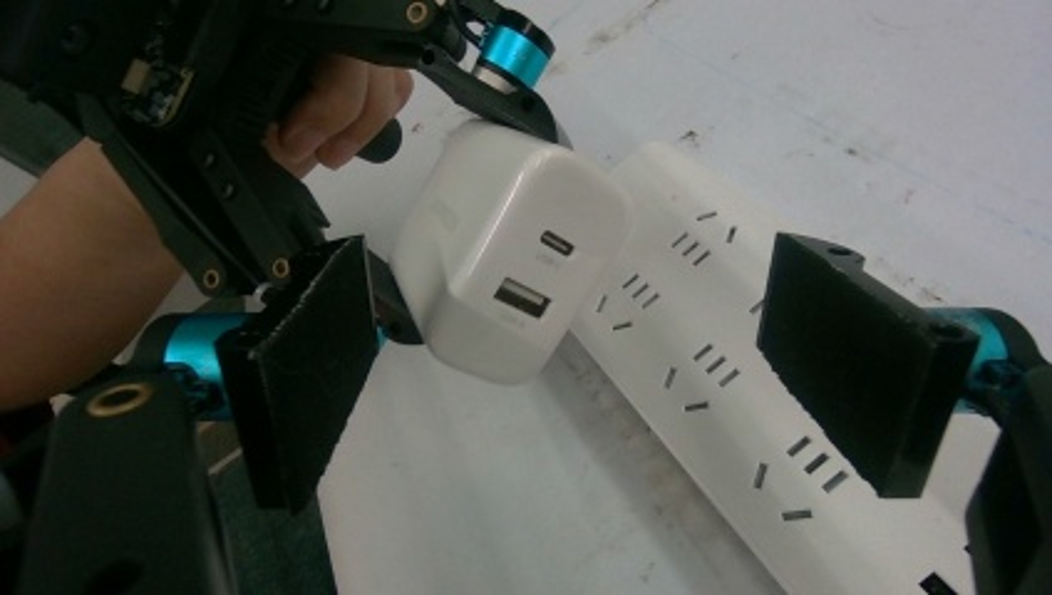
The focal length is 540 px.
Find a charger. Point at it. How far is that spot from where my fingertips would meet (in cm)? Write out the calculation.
Where the fingertips would meet: pixel (567, 338), depth ≈ 11.2 cm
Charger: pixel (509, 266), depth ≈ 11.4 cm
Forward = object depth - fingertip depth = 11.4 - 11.2 = 0.2 cm
Right of the fingertips ≈ -1.2 cm
Down from the fingertips ≈ -1.5 cm
Total distance = √(forward² + right² + down²) = √(0.2² + (-1.2)² + (-1.5)²) = 1.9 cm
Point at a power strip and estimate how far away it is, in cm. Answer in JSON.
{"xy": [718, 373], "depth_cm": 17.7}
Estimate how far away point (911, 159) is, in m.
0.21
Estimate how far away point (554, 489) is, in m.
0.21
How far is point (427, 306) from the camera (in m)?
0.12
